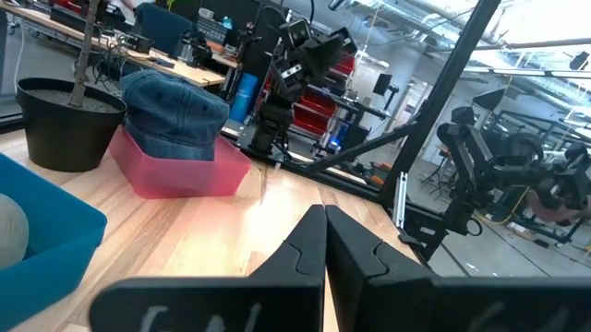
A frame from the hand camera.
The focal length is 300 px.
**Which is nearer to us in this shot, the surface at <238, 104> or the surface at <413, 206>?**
the surface at <413, 206>

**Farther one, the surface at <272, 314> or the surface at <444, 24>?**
the surface at <444, 24>

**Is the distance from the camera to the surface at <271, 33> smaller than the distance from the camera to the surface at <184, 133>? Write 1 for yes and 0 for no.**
0

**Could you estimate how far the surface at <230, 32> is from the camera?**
4.51 metres

